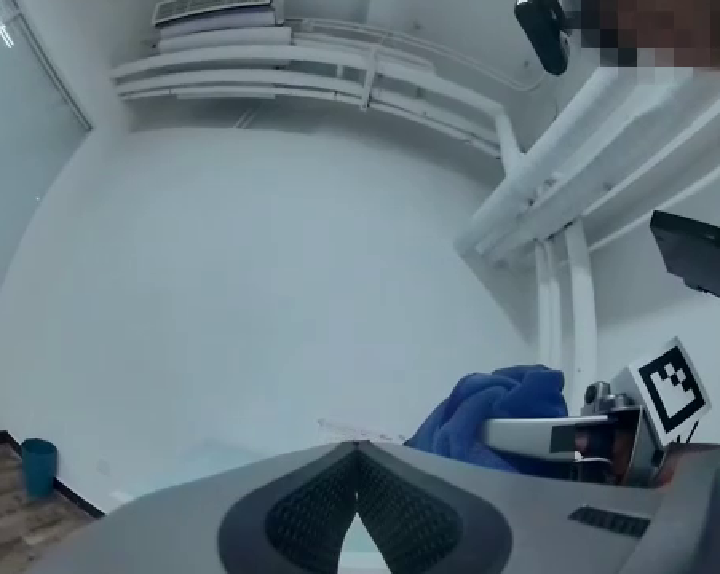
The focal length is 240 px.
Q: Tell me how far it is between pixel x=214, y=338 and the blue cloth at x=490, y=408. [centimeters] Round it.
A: Approx. 112 cm.
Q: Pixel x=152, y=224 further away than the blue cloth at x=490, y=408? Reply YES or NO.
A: YES.
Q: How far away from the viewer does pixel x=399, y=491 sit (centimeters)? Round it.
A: Approx. 6 cm.
